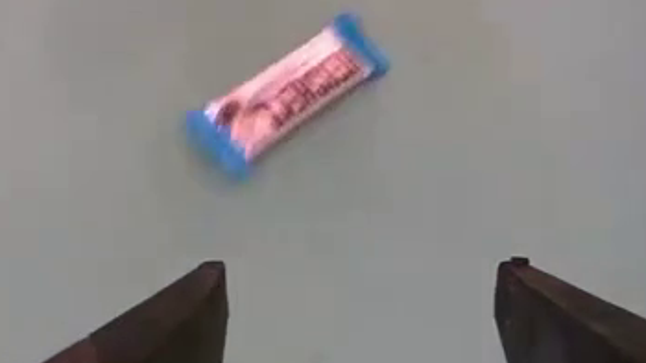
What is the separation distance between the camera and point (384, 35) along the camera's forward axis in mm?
279

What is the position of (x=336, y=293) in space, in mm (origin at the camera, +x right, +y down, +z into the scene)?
(5, 43, 231)

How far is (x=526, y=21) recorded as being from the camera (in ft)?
0.963

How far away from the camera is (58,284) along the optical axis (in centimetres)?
21.9

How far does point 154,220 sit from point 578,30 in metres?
0.221

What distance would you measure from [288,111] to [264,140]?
0.057 feet

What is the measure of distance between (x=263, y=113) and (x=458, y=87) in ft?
0.298

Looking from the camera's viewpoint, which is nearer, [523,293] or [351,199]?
[523,293]

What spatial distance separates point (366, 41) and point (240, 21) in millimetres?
58

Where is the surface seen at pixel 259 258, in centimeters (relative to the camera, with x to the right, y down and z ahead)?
(-2.5, 3.0, 23.2)

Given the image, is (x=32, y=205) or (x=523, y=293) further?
(x=32, y=205)

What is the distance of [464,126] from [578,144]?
53 mm

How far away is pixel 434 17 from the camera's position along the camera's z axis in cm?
28.7

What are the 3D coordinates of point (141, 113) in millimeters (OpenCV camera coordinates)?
(-77, -29, 249)

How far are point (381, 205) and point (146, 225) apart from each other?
94 mm

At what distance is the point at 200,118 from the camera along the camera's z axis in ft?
0.816

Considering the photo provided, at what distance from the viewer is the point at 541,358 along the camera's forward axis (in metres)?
0.089

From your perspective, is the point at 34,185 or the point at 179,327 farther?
the point at 34,185

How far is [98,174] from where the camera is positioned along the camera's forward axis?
23.7 cm

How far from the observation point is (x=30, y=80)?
0.249 metres

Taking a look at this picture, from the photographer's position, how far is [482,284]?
0.240 m
